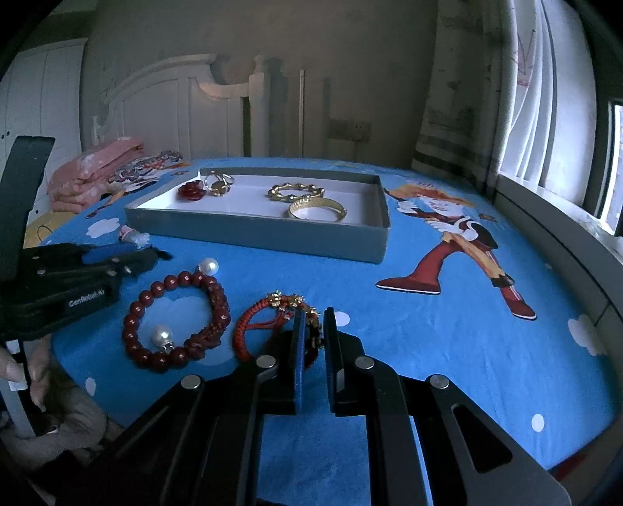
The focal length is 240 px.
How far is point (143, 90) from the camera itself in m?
0.869

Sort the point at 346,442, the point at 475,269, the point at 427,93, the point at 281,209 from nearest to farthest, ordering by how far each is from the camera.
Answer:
1. the point at 346,442
2. the point at 475,269
3. the point at 281,209
4. the point at 427,93

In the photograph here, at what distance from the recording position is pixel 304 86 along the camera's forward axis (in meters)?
0.817

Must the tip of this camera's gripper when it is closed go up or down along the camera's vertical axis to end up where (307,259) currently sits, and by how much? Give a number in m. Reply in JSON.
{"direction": "up", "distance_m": 0.035}

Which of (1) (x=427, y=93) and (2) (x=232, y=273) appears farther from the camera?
(1) (x=427, y=93)

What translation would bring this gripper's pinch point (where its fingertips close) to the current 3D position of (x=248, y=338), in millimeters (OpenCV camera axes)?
(-39, 10, 0)

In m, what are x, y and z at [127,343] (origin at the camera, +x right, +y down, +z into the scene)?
(-0.113, 0.052, 0.106)

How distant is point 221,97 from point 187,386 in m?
1.208

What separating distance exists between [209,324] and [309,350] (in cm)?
6.1

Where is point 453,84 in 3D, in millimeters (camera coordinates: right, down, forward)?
(411, -510, 481)

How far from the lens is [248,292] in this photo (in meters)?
0.163

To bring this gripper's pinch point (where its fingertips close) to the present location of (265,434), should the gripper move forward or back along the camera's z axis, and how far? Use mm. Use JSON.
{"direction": "back", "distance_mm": 45}

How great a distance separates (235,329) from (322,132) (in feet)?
3.245

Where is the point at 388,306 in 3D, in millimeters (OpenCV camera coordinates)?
(50, 33, 155)

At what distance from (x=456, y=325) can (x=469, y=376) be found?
0.135 ft

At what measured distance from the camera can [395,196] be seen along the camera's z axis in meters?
0.350

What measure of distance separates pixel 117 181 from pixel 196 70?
2.186ft

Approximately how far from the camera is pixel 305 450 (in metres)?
0.079

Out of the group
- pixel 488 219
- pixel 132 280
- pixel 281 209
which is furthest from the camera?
pixel 488 219

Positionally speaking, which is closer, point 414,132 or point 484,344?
point 484,344

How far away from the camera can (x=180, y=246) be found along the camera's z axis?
0.209 metres

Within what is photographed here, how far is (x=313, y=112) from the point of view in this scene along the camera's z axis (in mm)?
891

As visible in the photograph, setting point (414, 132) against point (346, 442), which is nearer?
point (346, 442)

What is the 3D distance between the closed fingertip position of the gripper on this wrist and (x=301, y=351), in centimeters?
4.5

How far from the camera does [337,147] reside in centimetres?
95.4

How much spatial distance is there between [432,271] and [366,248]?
0.063 metres

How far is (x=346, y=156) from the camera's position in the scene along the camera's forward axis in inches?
37.99
